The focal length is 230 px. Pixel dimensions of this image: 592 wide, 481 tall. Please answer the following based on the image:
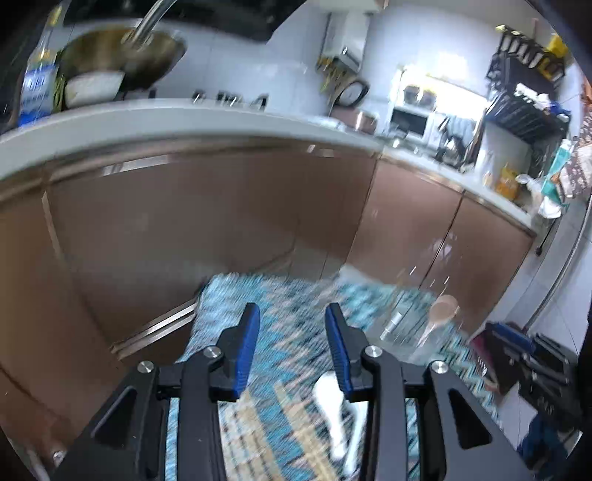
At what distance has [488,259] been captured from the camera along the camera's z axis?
78.4 cm

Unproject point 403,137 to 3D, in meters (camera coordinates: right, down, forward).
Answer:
(0.596, -0.604, 1.015)

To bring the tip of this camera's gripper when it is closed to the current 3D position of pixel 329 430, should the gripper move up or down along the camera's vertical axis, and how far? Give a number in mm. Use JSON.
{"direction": "down", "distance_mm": 210}

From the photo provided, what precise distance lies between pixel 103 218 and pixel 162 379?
273 mm

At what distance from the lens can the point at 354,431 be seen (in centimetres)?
23.5

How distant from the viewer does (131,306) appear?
1.038 feet

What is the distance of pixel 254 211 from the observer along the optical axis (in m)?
0.479

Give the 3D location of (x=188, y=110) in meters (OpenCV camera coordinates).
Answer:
(-0.143, -0.192, 0.246)

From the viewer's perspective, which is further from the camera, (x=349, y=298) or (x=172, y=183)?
(x=349, y=298)

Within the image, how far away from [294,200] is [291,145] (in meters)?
0.156

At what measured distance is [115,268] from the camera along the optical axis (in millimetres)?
266

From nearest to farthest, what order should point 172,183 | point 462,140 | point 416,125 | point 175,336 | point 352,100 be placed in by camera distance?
point 172,183, point 175,336, point 462,140, point 416,125, point 352,100

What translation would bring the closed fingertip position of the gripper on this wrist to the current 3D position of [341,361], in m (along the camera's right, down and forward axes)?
(0.019, 0.008, -0.052)

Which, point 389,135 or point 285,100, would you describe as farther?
point 285,100

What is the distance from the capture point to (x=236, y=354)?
0.077 m

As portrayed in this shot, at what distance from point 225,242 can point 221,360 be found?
1.301 ft

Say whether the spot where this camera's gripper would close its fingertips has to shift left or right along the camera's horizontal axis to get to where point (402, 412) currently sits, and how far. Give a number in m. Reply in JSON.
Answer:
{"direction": "right", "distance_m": 0.033}

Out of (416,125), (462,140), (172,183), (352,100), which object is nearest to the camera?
(172,183)

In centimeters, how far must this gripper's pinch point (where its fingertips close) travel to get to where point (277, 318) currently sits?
29.7

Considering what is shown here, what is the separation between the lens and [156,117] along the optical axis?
0.216 m

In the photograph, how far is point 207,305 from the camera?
40.2cm

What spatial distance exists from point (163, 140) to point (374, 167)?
0.969m

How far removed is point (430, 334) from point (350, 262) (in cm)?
99.3

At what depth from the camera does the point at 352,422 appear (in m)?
0.252

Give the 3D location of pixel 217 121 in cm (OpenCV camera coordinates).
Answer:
(-11.5, -19.4, 29.3)

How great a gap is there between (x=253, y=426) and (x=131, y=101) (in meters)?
0.694

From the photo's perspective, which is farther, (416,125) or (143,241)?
(416,125)
